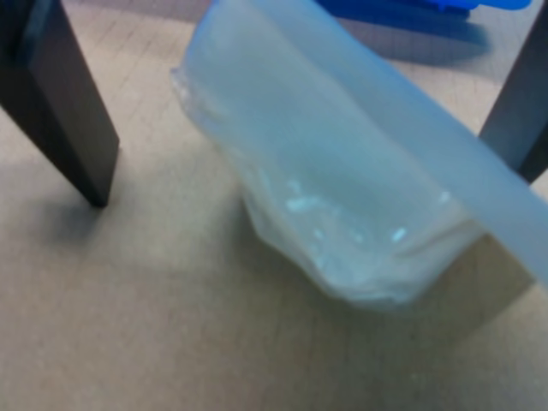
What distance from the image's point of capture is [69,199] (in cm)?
11.1

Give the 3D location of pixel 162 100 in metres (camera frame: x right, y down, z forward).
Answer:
(-0.029, -0.027, 0.137)

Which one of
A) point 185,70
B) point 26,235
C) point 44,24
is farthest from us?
point 185,70

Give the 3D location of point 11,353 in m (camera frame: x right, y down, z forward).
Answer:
(-0.043, 0.024, 0.087)

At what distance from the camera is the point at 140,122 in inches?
5.11

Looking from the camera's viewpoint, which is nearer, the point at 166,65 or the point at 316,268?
the point at 316,268

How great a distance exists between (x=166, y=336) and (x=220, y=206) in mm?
33

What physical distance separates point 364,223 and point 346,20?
0.316 feet

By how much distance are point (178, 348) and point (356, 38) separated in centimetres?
12.1

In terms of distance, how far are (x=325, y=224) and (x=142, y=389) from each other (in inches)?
1.88

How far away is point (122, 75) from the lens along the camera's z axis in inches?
5.57

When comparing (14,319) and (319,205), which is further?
(319,205)

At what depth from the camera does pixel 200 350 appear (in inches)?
3.66

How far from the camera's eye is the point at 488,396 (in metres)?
0.095

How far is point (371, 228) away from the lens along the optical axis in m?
0.111

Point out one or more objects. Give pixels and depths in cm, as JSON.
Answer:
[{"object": "cotton packet", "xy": [342, 196], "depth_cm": 11.5}]

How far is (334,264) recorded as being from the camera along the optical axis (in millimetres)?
106

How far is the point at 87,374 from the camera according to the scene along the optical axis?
87mm
